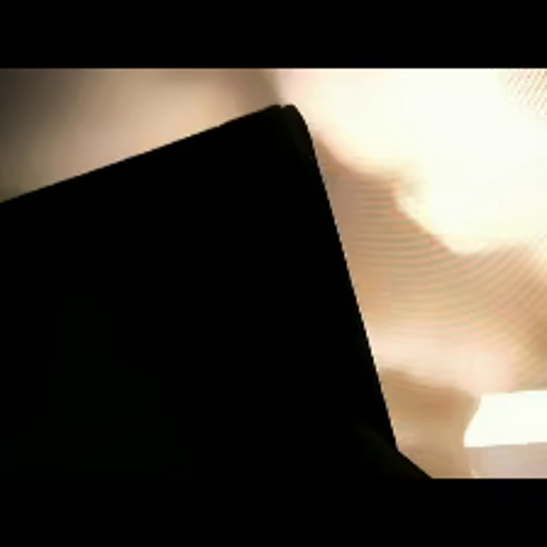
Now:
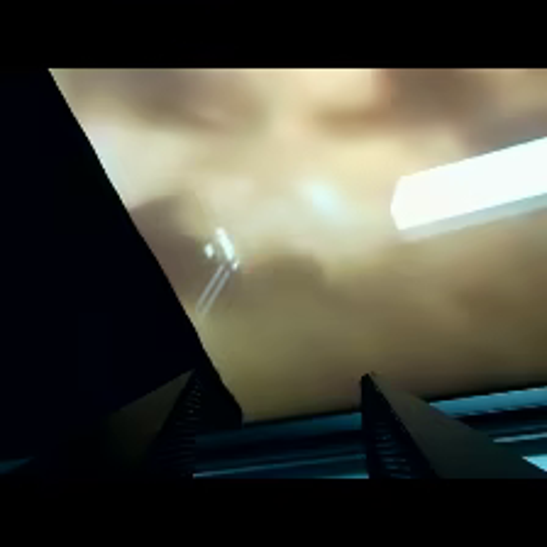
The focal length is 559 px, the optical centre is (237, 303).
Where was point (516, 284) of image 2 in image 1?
out of view
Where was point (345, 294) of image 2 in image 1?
out of view
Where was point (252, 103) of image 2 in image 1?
out of view
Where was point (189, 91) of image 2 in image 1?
out of view
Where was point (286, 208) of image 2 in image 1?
out of view
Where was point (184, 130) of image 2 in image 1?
out of view
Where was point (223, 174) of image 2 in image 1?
out of view
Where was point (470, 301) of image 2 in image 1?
out of view
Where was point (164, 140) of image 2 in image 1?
out of view
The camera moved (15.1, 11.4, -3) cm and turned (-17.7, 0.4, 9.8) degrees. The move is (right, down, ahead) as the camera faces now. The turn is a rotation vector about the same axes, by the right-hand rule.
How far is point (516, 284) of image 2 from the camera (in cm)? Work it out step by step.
In image 1: out of view, so can't triangulate
Depth by eye ≈ 28.5 cm
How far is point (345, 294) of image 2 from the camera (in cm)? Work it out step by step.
In image 1: out of view, so can't triangulate
Depth by eye ≈ 30.5 cm
